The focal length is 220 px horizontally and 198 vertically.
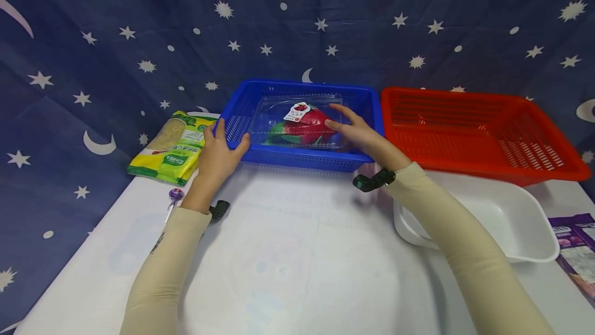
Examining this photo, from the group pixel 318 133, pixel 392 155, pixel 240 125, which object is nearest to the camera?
pixel 392 155

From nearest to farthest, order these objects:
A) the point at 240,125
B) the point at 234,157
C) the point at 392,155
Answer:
the point at 392,155 → the point at 234,157 → the point at 240,125

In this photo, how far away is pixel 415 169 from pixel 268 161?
0.32m

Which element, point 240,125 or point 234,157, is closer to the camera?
point 234,157

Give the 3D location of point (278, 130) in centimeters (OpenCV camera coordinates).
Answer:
(-4.4, -9.5, 51.1)

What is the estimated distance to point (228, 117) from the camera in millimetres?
487

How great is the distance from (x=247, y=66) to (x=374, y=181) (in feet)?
1.44

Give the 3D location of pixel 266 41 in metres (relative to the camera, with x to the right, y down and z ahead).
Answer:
(-0.069, -0.313, 0.496)

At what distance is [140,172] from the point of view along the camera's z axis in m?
0.49

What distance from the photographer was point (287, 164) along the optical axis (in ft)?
1.75

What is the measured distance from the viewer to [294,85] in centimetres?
58.4

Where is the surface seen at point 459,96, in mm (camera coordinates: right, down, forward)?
(406, -199, 557)

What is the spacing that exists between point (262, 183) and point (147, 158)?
0.871 ft

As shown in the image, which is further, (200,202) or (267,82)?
(267,82)

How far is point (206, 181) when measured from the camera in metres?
0.38

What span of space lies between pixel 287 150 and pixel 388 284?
34.5 centimetres

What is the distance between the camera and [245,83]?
0.57 m

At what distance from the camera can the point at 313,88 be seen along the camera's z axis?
58.7 cm

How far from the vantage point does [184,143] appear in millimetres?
530

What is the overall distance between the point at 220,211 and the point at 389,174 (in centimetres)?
31.5

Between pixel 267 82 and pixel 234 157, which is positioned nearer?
pixel 234 157

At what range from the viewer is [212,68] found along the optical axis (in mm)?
555

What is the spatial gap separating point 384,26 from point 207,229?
56.0 cm
